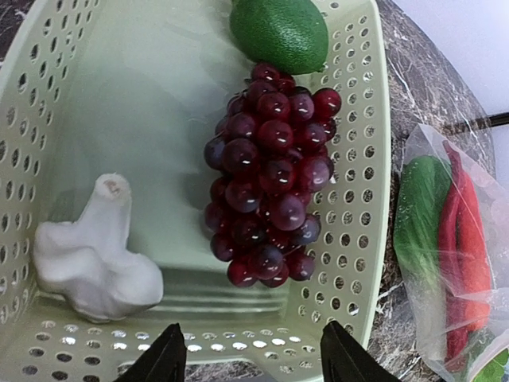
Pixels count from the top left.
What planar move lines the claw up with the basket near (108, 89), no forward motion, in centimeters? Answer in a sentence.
To line the gripper up with the basket near (108, 89), it should move 9.7 centimetres to the left and 8.6 centimetres up.
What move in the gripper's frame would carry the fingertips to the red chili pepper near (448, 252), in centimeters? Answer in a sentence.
Measured from the fingertips in gripper coordinates, the red chili pepper near (448, 252) lies 19.9 centimetres to the right, 5.8 centimetres down and 11.4 centimetres forward.
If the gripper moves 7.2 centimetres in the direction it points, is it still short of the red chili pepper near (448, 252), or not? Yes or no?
yes
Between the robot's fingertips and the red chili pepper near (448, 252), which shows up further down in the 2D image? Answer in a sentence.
In the 2D image, the robot's fingertips appear further down.
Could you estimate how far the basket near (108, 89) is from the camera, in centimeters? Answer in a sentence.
From where the picture was taken, the basket near (108, 89) is about 15.9 centimetres away.
